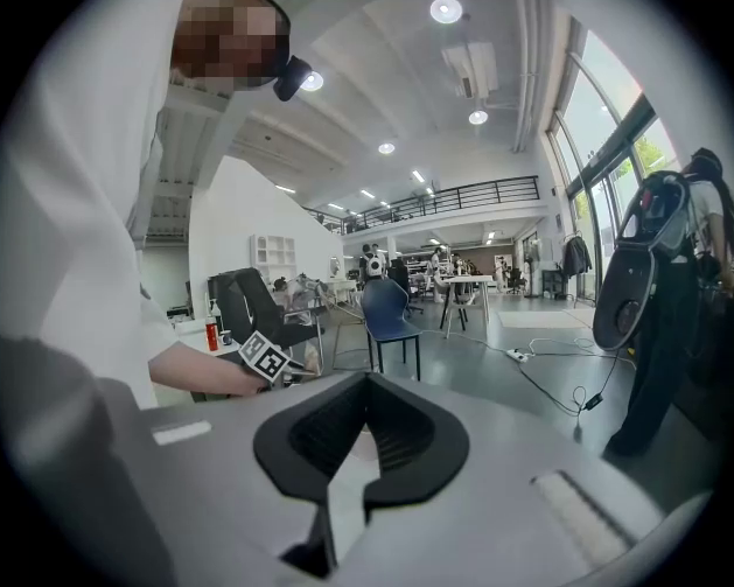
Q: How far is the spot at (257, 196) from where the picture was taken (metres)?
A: Around 3.115 m.
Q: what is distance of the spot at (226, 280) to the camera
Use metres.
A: Around 1.885 m.
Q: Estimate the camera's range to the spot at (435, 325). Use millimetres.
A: Around 2738 mm.
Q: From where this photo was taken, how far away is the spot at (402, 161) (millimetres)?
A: Around 5691 mm.
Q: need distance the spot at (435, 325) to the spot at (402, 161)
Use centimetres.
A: Around 634.1 cm.
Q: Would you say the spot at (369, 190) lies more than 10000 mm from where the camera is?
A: No.
